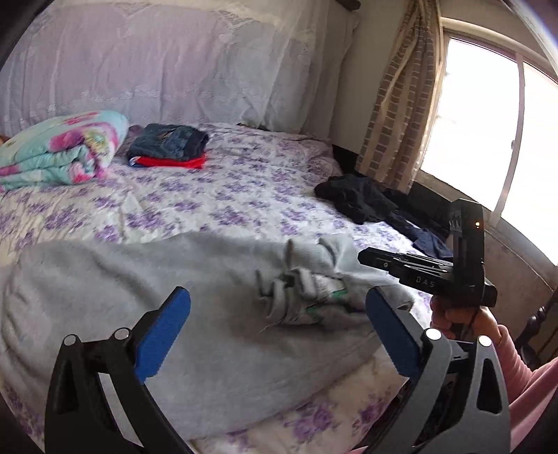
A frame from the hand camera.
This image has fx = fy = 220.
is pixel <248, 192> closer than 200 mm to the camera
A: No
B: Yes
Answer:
A
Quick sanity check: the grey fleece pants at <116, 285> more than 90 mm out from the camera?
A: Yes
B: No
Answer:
A
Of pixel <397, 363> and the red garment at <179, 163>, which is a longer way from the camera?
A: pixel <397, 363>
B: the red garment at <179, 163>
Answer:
B
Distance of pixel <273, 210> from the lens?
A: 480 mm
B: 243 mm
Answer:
A
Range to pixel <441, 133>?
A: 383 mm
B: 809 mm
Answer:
B
